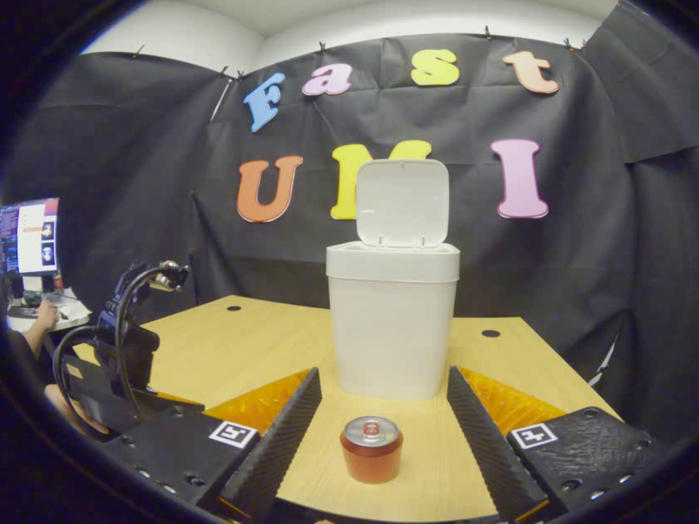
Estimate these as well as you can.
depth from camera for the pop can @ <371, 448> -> 19.2 cm
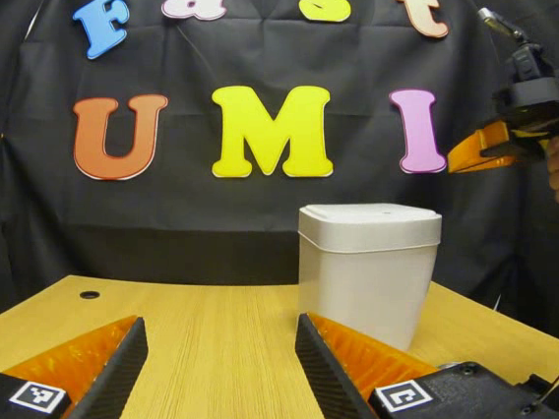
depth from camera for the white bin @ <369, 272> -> 37.5 cm
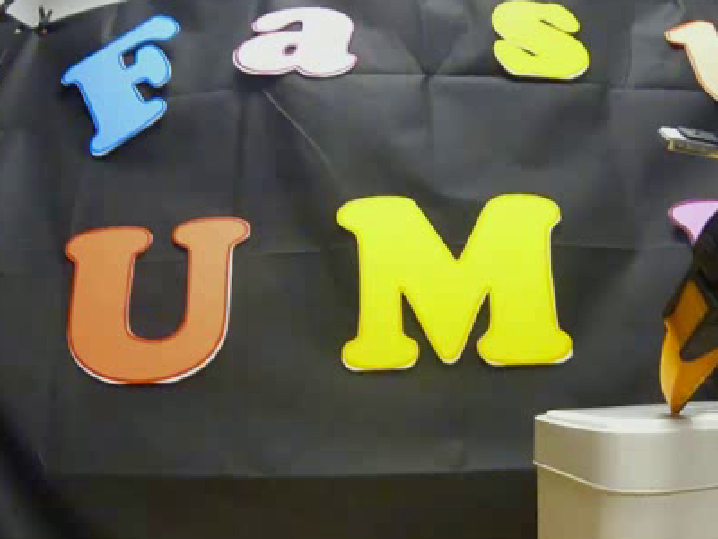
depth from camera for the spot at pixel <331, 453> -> 73.9 cm
